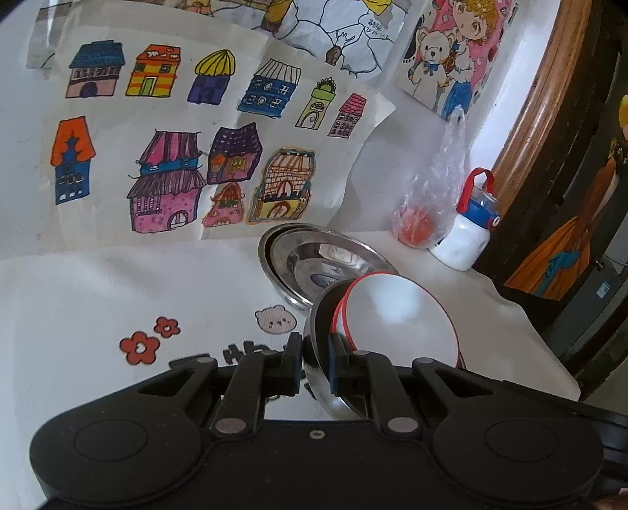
Input: Of the two, the surface at x=512, y=425 and the surface at x=291, y=241, which one is farther back? Return JSON.
Output: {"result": "surface at x=291, y=241"}
Input: what is distance between the surface at x=166, y=349 and the surface at x=500, y=290
Give it in cm. Round it. Return JSON.
Output: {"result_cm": 99}
Input: So is the surface at x=103, y=329 further from the camera than 30 cm, would you say? Return JSON.
Output: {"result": false}
Input: Quick one: the surface at x=500, y=290 nearer the lens than the surface at x=166, y=349? Return JSON.
Output: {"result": false}
Input: distance camera the surface at x=119, y=312
Give it in cm. Round it. Return JSON.
Output: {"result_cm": 20}
Input: Estimate the distance that separates the surface at x=119, y=312 and the surface at x=291, y=241. Give it in cm. Round it. Return JSON.
Output: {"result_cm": 21}
Input: Check whether the distance from the camera to the surface at x=298, y=248 is below 20 cm. Return JSON.
Output: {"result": false}
